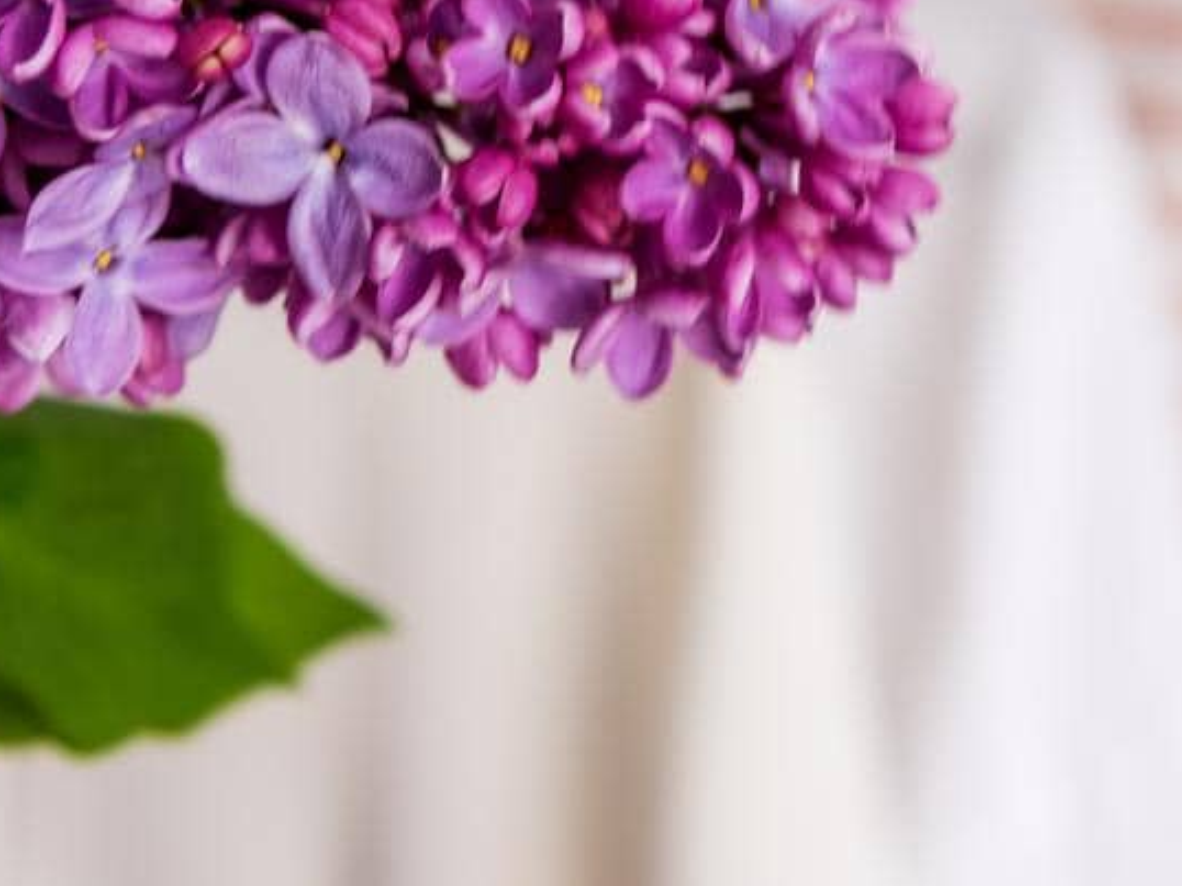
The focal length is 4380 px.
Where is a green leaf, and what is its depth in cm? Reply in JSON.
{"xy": [93, 568], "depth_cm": 49.3}
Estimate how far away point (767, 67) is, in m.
0.432
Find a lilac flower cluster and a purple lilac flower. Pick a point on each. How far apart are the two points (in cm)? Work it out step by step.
Lilac flower cluster: pixel (291, 80), depth: about 41.7 cm
Purple lilac flower: pixel (315, 161), depth: about 41.9 cm
Gap across the image: about 0.8 cm
Depth gap = 41.9 - 41.7 = 0.2 cm
Straight-line distance = sqrt(gap across the image^2 + depth gap^2) = sqrt(0.8^2 + 0.2^2) = 0.8 cm
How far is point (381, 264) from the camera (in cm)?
42.3
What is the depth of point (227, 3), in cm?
42.6
